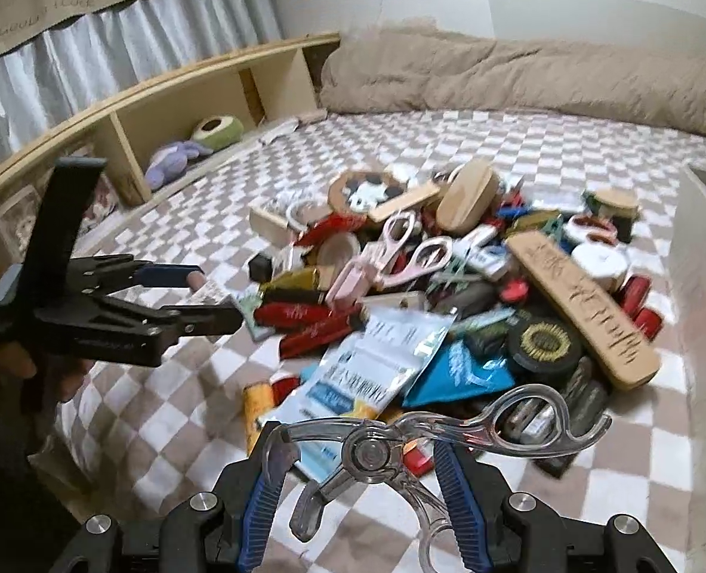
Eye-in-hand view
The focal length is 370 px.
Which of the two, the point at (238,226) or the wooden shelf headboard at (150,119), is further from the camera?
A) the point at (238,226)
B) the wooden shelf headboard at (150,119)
B) the wooden shelf headboard at (150,119)

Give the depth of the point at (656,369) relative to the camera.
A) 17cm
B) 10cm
A) 17cm

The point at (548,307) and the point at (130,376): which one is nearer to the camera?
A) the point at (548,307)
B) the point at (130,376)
A) the point at (548,307)

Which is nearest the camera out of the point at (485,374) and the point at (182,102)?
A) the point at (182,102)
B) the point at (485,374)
B) the point at (485,374)

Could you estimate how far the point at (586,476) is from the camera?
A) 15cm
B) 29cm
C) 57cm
A) 15cm

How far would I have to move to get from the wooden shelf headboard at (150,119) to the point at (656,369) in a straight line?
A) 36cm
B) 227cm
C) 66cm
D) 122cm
D) 122cm

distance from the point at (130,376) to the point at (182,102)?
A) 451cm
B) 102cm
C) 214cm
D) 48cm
B) 102cm

